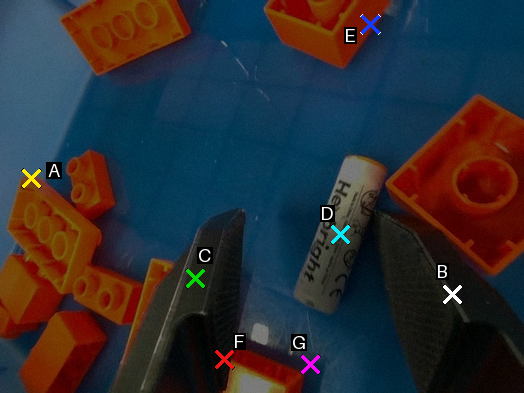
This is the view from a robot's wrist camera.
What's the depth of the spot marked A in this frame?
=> I'd estimate 0.170 metres.
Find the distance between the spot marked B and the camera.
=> Somewhere near 0.061 metres.
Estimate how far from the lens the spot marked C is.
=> About 0.068 metres from the camera.
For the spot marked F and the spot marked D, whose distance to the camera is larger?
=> The farther one is the spot marked D.
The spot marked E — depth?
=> Somewhere near 0.118 metres.
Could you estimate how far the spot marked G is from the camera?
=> Its depth is about 0.104 metres.
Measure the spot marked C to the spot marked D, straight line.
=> It comes to 0.050 metres.
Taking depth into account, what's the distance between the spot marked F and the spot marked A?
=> My estimate is 0.156 metres.
